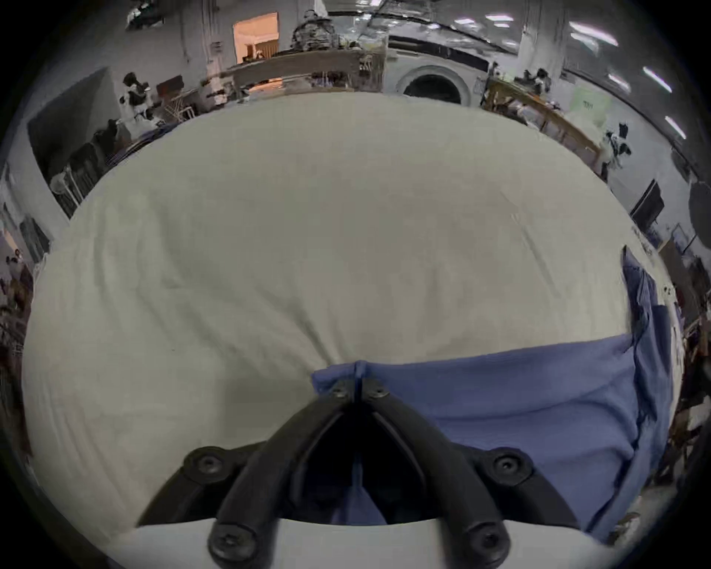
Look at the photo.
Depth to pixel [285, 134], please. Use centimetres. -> ~23.1 cm.
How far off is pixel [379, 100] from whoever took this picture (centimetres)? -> ~36.5 cm.
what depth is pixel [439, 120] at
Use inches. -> ~12.4 in.
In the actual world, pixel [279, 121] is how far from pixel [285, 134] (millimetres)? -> ~83 mm.
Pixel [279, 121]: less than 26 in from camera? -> Yes.
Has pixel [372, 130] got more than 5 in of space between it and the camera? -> Yes.
